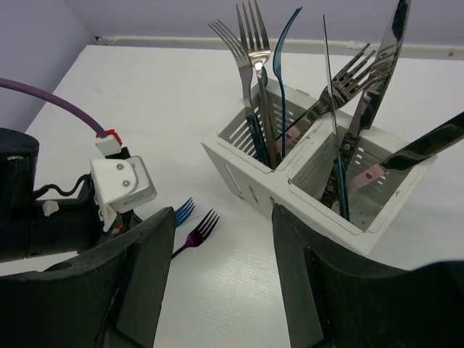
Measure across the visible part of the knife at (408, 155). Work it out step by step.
Actual span ~ 1.6 cm
Endpoints: (404, 148), (414, 164)
Span in pixels = sqrt((414 - 404)**2 + (164 - 148)**2) = 19 px
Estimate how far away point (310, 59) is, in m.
0.484
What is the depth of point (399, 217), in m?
0.340
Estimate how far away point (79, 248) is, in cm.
28.7
